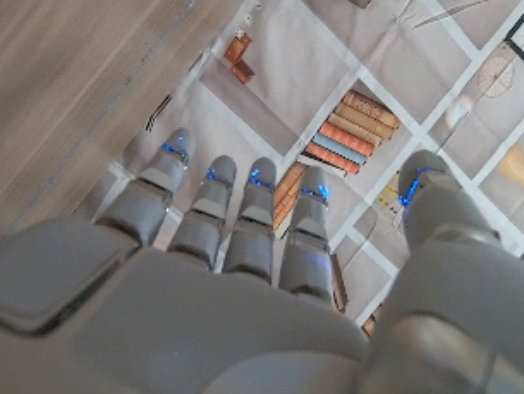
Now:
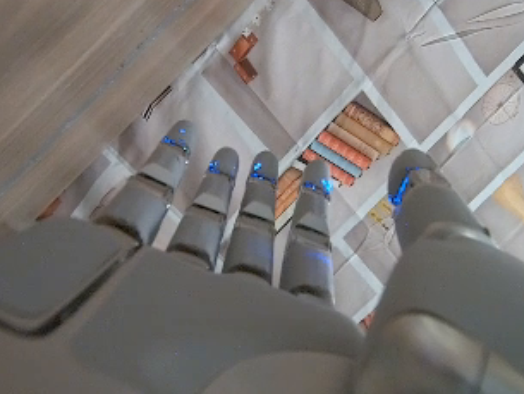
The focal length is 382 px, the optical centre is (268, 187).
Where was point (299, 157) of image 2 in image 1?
[303, 151]
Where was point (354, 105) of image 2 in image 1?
[352, 94]
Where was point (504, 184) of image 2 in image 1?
[506, 155]
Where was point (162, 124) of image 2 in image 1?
[163, 133]
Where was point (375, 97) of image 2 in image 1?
[372, 83]
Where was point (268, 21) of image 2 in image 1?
[260, 20]
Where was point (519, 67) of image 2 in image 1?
[511, 38]
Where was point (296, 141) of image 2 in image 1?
[298, 136]
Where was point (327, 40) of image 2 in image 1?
[319, 32]
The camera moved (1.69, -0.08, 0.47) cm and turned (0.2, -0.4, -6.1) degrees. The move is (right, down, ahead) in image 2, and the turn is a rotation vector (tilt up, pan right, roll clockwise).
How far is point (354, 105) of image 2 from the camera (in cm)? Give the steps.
In image 1: (352, 94)
Lens distortion: small, but non-square pixels can throw off triangulation
Depth by eye ~ 63.9 cm
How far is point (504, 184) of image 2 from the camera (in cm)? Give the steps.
In image 1: (506, 155)
Lens distortion: small
With the camera's turn undone = (506, 155) rotated by (-0.2, 0.4, 6.1) degrees = (512, 182)
Shift in x = 512 - 504 = 8 px, too small to triangulate
Depth by eye ~ 68.8 cm
